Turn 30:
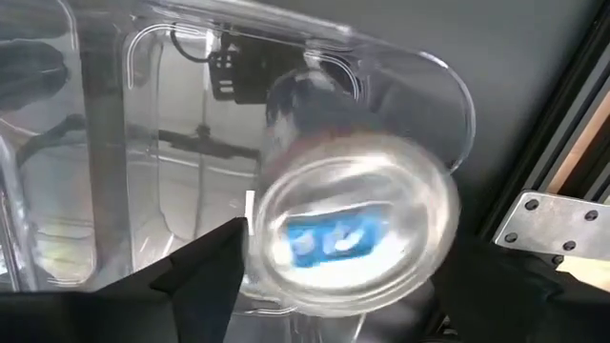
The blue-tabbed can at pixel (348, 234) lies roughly 0.019 m from the fingertips.
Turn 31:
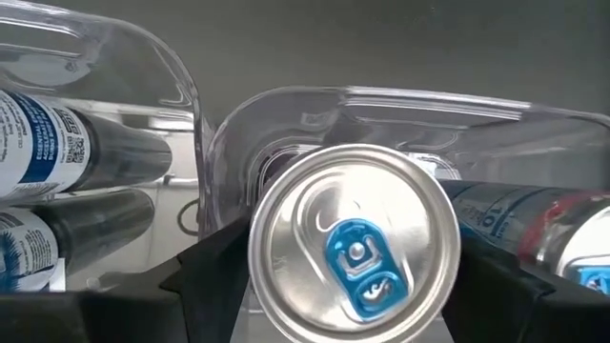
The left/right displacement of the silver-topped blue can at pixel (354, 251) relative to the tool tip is 0.002 m to the right.
